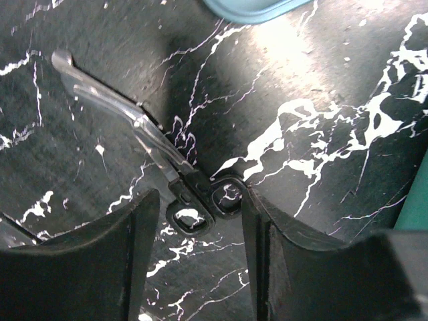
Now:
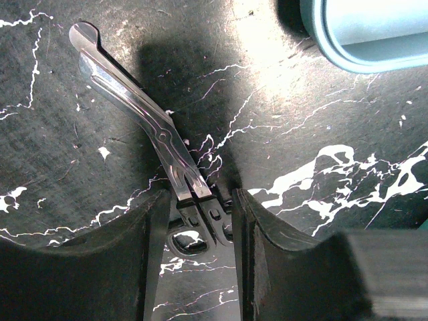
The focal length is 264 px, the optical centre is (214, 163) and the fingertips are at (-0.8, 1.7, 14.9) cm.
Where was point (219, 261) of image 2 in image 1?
[226, 239]
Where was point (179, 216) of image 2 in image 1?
[174, 196]
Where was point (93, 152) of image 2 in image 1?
[92, 152]
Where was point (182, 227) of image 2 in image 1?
[179, 206]
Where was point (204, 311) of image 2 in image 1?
[230, 296]
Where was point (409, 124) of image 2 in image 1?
[356, 63]
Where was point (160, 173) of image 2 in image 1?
[147, 159]
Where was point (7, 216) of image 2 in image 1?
[44, 220]
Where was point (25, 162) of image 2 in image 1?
[47, 170]
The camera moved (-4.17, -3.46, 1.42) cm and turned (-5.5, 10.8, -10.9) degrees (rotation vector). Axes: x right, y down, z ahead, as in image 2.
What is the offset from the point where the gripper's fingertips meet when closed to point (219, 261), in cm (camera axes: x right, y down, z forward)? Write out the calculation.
Match in image 1: (226, 239)
Lens distortion: small
With the camera's turn undone = (226, 239) rotated by (5.5, -10.8, 10.9) degrees = (164, 209)
Parallax in x = 164 - 219 = -55 px
Pixels from centre = 164 - 214 = -50 px
Depth = (focal length × move right - pixels from centre × move ahead) / parallax = (264 × (-4.17) - (-50) × 1.42) / (-55) = (-1100.88 - (-71)) / (-55) = -1029.88 / (-55) = 18.7 cm
Right of the camera = (x - centre x) × depth / focal length = (219 - 214) × 18.7 / 264 = 0.4 cm
Down from the camera = (y - centre y) × depth / focal length = (261 - 163) × 18.7 / 264 = 6.9 cm
Offset = (right, down, depth) - fingertips = (0.4, 6.9, 18.7) - (-0.8, 1.7, 14.9) = (1.2, 5.2, 3.8) cm
Between the fingers? no
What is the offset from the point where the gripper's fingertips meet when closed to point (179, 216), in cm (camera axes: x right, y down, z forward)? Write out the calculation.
Match in image 1: (174, 196)
Lens distortion: small
With the camera's turn undone = (174, 196) rotated by (5.5, -10.8, 10.9) degrees = (118, 158)
Parallax in x = 118 - 179 = -61 px
Pixels from centre = 118 - 214 = -96 px
Depth = (focal length × move right - pixels from centre × move ahead) / parallax = (264 × (-4.17) - (-96) × 1.42) / (-61) = (-1100.88 - (-136.32)) / (-61) = -964.56 / (-61) = 15.8 cm
Right of the camera = (x - centre x) × depth / focal length = (179 - 214) × 15.8 / 264 = -2.1 cm
Down from the camera = (y - centre y) × depth / focal length = (216 - 163) × 15.8 / 264 = 3.2 cm
Offset = (right, down, depth) - fingertips = (-2.1, 3.2, 15.8) - (-0.8, 1.7, 14.9) = (-1.3, 1.5, 0.9) cm
Between the fingers? maybe
